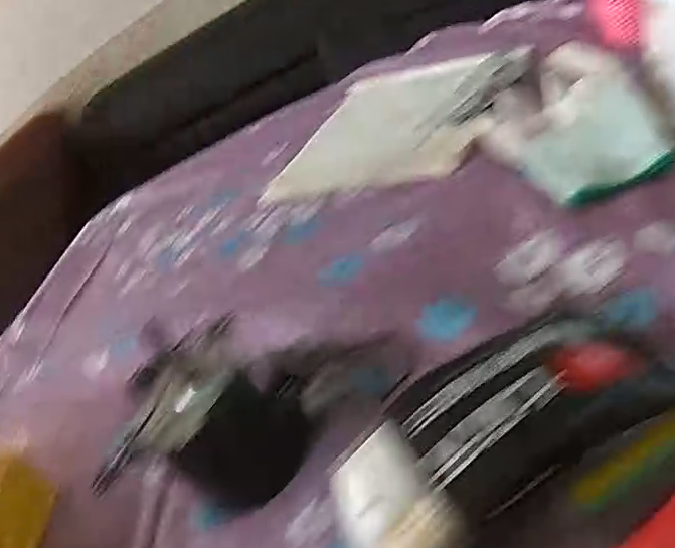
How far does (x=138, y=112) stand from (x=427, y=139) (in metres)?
1.455

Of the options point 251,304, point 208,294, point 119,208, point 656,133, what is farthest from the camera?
point 119,208

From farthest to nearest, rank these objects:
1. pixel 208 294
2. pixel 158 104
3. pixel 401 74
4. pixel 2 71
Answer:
pixel 2 71 → pixel 158 104 → pixel 401 74 → pixel 208 294

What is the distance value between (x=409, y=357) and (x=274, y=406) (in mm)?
64

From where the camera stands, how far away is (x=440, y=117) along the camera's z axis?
0.446 m

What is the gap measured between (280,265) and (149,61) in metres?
1.508

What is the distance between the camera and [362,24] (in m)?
1.423

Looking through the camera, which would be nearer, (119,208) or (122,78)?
(119,208)

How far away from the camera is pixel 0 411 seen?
51.4 cm

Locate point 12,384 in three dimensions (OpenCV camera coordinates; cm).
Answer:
(-32.5, 9.2, 54.6)

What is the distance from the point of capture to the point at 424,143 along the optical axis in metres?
0.435

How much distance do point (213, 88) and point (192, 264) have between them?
123.7cm

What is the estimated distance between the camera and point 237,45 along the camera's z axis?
5.060 ft

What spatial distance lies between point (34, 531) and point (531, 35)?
0.531 meters

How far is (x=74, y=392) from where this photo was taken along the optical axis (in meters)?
0.433

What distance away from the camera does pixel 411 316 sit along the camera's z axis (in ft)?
0.954

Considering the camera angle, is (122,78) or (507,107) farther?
(122,78)

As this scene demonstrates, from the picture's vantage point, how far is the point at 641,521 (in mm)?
144

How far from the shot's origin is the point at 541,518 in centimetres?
17.7

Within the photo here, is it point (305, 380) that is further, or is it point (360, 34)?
point (360, 34)

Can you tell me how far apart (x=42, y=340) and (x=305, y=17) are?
1149 mm

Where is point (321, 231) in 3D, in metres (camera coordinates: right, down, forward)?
(-0.011, -0.028, 0.409)

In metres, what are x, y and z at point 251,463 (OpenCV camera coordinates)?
(-0.036, 0.075, 0.241)
